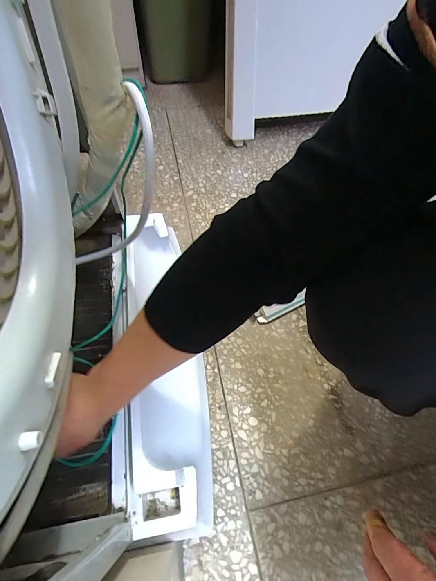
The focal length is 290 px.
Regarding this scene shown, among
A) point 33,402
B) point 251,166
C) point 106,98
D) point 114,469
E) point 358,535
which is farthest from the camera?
point 251,166

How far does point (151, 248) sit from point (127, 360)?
0.246 metres

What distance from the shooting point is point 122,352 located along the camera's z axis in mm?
301

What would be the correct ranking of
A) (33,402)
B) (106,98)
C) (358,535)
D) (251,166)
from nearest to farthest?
(33,402) < (106,98) < (358,535) < (251,166)

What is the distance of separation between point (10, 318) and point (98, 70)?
24.5 cm

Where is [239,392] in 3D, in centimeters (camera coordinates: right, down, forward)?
(3.5, 16.8, 46.8)

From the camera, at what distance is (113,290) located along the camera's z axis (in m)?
0.475

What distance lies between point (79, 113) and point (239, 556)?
57.6 cm

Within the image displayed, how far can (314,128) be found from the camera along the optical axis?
2.912 ft

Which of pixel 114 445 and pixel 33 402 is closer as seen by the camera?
pixel 33 402

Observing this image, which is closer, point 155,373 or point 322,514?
point 155,373

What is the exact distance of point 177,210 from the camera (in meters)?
0.673

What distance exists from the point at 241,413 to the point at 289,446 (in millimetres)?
83

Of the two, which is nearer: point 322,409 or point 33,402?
point 33,402

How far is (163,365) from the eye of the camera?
12.03 inches

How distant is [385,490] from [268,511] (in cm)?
17.1

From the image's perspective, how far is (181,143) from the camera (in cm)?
81.2

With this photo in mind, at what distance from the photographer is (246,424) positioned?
443mm

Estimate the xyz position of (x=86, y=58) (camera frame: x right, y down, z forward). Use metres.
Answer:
(-0.124, -0.217, 0.274)

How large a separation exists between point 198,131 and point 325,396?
77.6 centimetres

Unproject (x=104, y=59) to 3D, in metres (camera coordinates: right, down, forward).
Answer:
(-0.105, -0.213, 0.269)

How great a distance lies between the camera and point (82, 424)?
0.974 ft

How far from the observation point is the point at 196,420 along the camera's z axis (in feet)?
1.280
